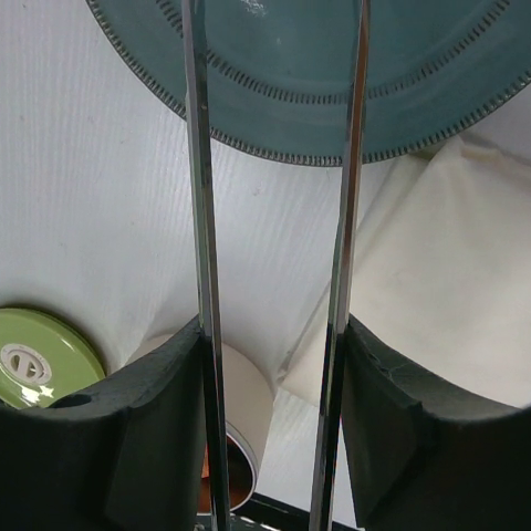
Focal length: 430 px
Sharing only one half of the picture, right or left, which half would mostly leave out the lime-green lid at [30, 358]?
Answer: right
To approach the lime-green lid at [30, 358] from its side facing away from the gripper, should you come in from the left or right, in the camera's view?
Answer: left
